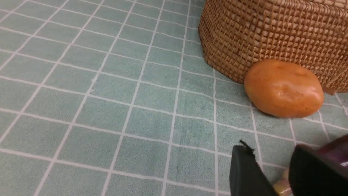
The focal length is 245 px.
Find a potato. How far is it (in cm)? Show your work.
Position in the image: (283, 88)
Edges: (278, 117), (289, 62)
Span in the image = √((289 − 278)² + (117 − 62)²) = 56 px
True span ≈ 6.7 cm
Distance from the camera = focal length × true span / span in the image = 245 × 6.7 / 56 = 29.3 cm
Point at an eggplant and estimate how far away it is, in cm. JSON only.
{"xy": [336, 152], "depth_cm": 23.9}
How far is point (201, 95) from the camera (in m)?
0.307
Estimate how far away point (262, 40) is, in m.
0.296
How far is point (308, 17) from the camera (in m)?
0.279
